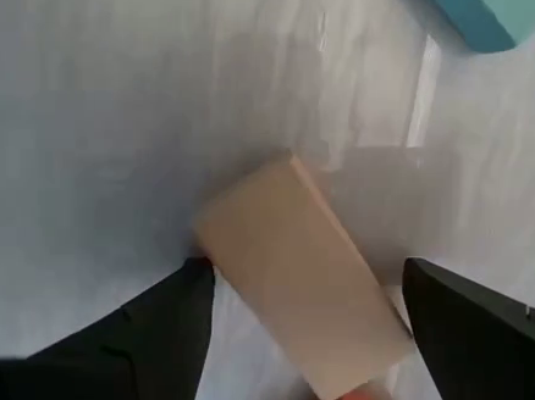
The straight-line distance between the gripper tips and the pale tan block at x=299, y=285 is 0.009 metres.
